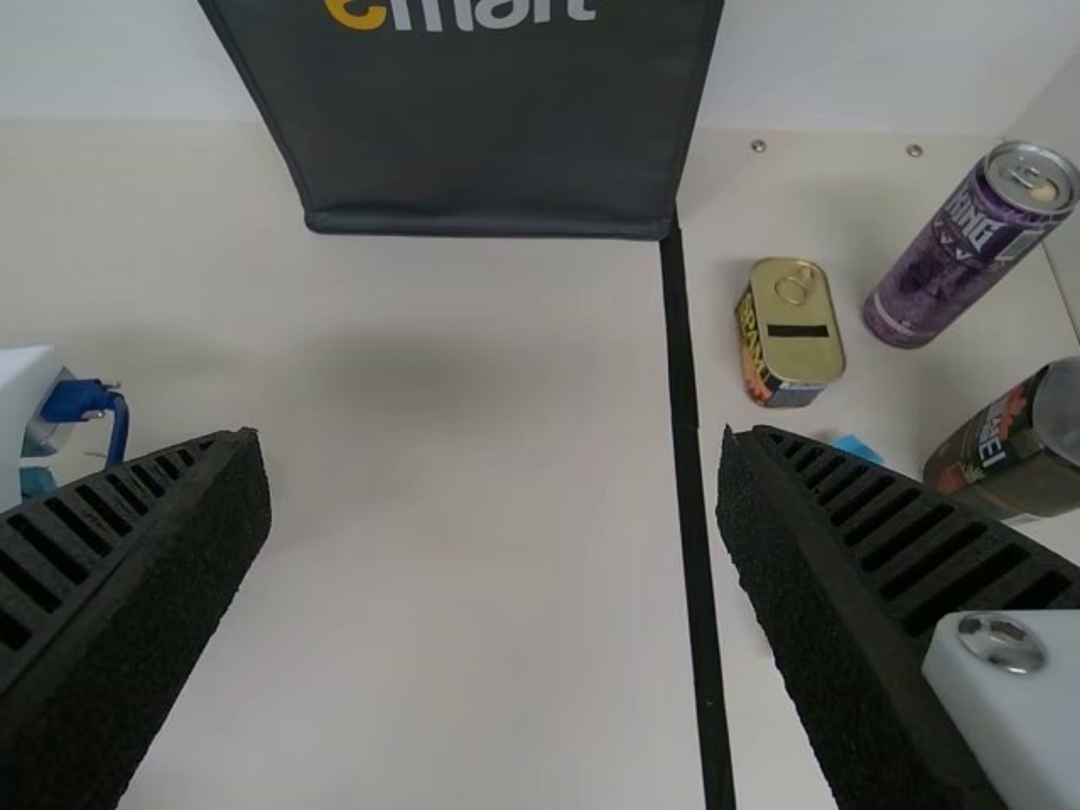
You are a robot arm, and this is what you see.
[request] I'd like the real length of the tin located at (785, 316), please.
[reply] 0.109 m
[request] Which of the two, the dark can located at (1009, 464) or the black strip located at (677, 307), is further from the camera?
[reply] the black strip
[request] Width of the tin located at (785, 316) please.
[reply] 0.063 m
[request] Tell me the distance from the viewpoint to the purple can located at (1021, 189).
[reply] 0.378 m
